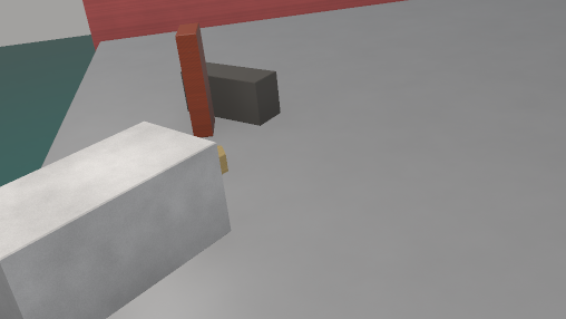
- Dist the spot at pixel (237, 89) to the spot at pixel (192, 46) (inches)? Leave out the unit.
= 2.8
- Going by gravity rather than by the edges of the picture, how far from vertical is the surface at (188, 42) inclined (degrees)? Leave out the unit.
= 0
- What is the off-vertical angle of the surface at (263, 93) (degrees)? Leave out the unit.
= 0
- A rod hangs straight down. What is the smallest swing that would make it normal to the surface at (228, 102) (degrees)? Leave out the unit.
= 90
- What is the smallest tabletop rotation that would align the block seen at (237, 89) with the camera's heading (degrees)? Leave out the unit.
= 53
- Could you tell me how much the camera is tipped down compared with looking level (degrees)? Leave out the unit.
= 27
